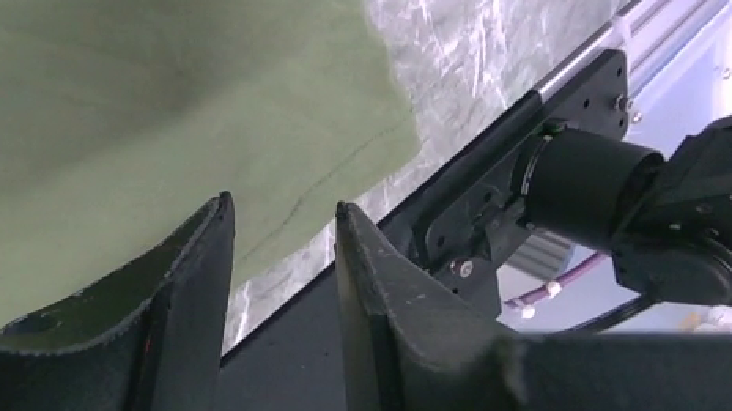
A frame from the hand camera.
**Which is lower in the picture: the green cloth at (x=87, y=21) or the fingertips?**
The fingertips

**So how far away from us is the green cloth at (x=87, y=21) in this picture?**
19.2 cm

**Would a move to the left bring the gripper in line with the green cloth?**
Yes

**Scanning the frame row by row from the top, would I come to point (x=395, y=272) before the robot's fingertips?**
No

